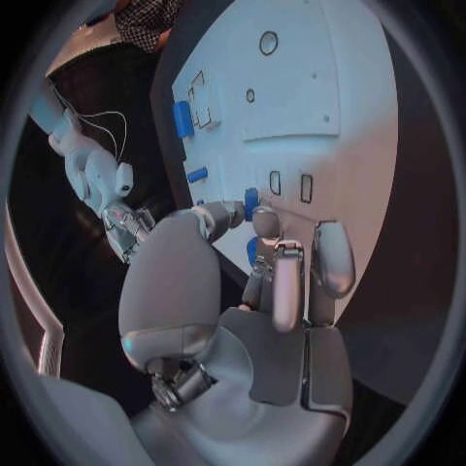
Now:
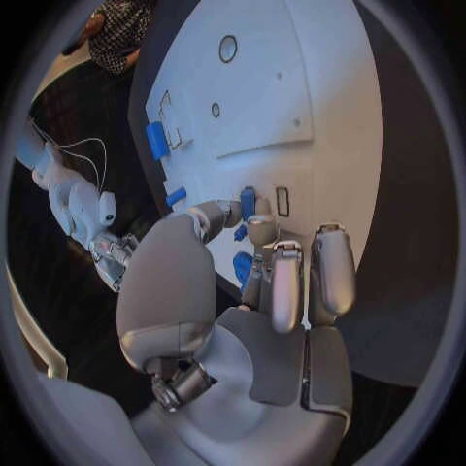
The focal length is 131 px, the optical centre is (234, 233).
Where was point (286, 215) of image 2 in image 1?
[308, 201]
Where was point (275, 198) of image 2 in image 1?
[299, 184]
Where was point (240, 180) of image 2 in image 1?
[266, 163]
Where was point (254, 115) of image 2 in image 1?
[288, 105]
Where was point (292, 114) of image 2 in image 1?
[322, 110]
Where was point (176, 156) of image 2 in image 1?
[200, 136]
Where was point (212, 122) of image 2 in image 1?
[244, 107]
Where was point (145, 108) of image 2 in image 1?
[171, 87]
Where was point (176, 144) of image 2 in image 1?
[205, 123]
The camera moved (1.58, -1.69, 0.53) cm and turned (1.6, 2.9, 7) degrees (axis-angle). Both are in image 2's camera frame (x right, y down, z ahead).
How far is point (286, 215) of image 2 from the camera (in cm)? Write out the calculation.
In image 1: (308, 201)
Lens distortion: too large to triangulate
Depth ≈ 11.9 cm
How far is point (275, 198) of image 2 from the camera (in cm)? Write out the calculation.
In image 1: (299, 184)
Lens distortion: too large to triangulate
Depth ≈ 11.9 cm
